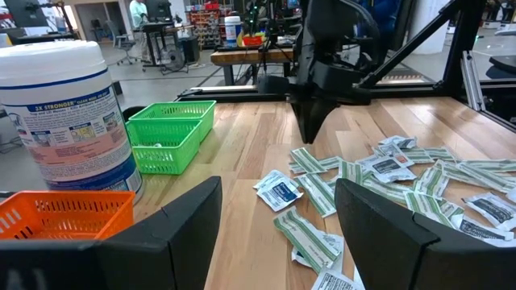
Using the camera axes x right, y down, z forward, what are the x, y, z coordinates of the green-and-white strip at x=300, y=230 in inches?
[1.9, 3.8, 11.9]
